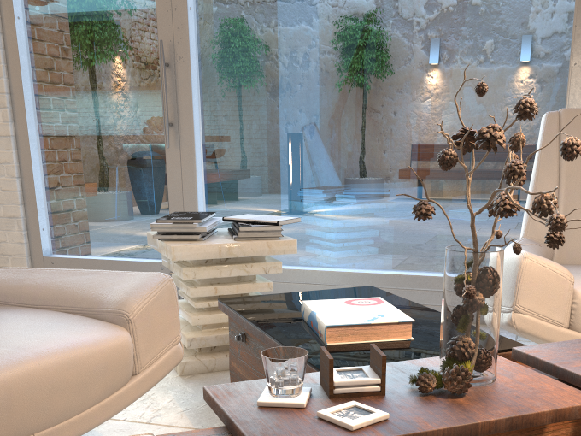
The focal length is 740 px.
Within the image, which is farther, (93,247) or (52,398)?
(93,247)

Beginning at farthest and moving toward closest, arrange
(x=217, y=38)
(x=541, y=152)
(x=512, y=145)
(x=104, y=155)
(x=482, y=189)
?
(x=104, y=155)
(x=217, y=38)
(x=482, y=189)
(x=541, y=152)
(x=512, y=145)

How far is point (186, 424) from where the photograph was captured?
7.64ft

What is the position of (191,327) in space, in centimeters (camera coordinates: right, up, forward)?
(-41, -44, 305)

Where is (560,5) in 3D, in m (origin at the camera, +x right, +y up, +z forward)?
(1.18, 0.91, 3.47)

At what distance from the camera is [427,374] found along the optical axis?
143 centimetres

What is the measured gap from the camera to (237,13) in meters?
3.98

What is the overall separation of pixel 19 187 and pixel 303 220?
1.67 metres

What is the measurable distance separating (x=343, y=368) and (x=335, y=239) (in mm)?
2422

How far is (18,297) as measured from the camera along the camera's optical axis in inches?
82.6

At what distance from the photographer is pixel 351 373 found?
148 centimetres

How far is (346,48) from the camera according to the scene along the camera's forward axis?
3806 mm

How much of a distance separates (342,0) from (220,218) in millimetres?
1270

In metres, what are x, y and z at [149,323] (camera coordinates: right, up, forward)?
(-0.36, -0.27, 1.92)

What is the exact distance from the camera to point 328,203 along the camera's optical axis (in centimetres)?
391

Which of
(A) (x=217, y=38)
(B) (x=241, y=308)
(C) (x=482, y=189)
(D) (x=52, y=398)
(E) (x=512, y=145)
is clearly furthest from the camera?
(A) (x=217, y=38)

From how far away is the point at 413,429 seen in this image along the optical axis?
49.2 inches

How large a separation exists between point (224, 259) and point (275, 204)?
1071mm

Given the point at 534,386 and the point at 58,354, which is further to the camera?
the point at 58,354

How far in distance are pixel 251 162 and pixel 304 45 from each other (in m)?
0.62

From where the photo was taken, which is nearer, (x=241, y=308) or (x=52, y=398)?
(x=52, y=398)

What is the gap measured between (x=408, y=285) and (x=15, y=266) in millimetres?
2317

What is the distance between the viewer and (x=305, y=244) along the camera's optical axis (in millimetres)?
3970
